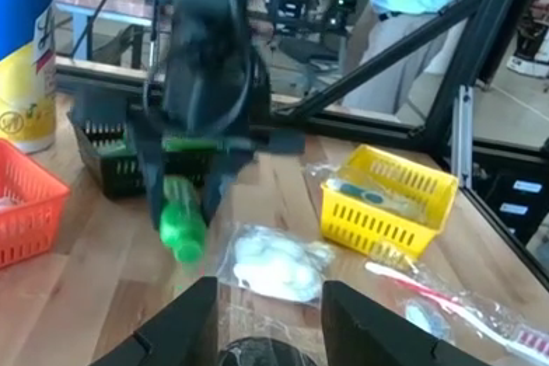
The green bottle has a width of 1.4 inches.
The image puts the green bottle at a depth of 14.0 inches.
